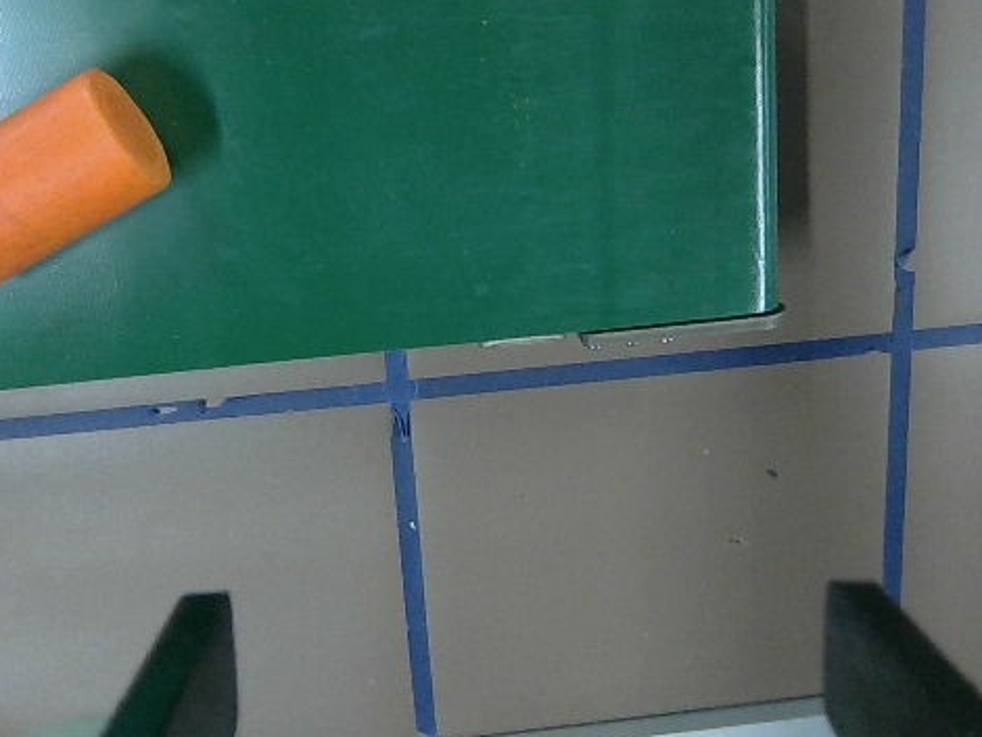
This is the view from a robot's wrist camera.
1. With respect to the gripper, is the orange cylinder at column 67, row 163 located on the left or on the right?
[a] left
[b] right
a
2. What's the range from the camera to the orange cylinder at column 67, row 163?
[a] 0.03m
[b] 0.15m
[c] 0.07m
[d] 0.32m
d
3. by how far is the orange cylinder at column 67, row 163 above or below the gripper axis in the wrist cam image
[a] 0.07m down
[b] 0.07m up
b
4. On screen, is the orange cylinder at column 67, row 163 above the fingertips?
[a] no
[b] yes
b
